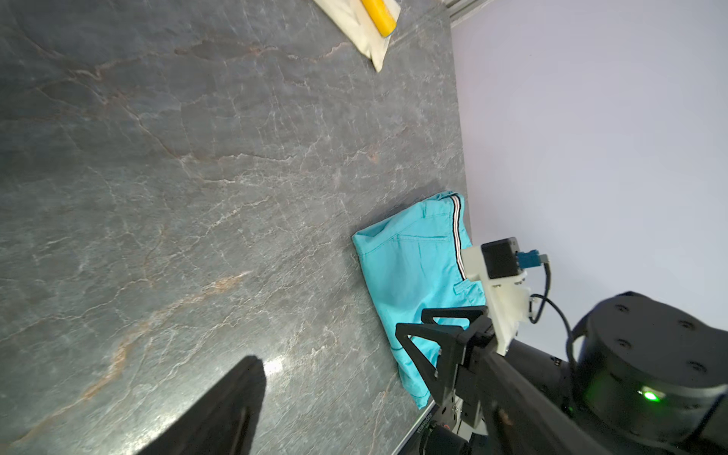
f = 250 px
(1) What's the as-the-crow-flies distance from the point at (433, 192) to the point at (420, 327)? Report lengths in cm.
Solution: Looks like 31.4 centimetres.
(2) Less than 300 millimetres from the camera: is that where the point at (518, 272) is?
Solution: yes
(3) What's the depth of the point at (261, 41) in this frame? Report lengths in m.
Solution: Approximately 0.256 metres.
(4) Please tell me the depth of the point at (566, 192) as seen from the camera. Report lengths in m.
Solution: I'd say 0.504 metres.
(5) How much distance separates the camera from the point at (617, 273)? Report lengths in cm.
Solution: The camera is 47.2 centimetres from the point at (617, 273).
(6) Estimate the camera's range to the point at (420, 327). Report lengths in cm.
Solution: 23.1 centimetres, roughly.
